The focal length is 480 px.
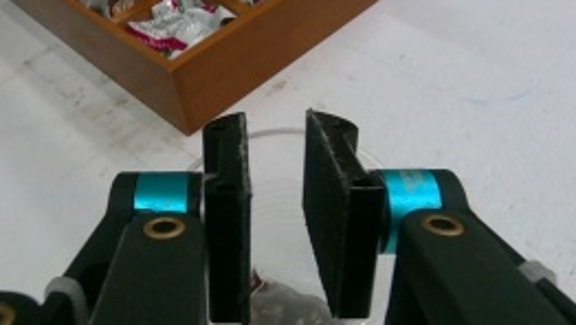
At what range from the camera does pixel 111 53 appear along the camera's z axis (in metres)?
0.292

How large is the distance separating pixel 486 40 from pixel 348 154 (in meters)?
0.270

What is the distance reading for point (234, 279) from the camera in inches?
3.51

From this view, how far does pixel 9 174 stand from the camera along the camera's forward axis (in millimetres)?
271

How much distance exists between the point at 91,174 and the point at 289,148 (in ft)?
0.523

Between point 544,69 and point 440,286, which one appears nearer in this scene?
point 440,286

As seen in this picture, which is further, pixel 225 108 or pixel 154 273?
pixel 225 108

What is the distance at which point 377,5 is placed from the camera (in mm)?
363

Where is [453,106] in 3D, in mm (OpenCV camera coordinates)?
(96, -32, 291)

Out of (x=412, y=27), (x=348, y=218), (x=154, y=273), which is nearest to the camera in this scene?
(x=154, y=273)

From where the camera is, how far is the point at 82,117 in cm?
30.0

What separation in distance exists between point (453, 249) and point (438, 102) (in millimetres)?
236

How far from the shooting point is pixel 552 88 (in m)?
0.298

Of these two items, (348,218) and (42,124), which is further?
(42,124)

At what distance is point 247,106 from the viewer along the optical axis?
0.299 m

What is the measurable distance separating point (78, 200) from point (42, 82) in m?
0.120

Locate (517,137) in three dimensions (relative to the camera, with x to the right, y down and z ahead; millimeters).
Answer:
(124, -13, 274)

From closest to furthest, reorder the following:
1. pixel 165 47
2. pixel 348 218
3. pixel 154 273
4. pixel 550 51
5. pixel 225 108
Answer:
pixel 154 273 < pixel 348 218 < pixel 165 47 < pixel 225 108 < pixel 550 51

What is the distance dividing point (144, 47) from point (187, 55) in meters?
0.028

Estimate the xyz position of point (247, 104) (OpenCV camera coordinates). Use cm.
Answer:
(-2.6, -3.6, 30.0)

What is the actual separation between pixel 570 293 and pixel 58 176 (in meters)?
0.265

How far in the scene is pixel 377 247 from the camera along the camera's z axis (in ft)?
0.301

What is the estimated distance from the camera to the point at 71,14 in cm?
30.1
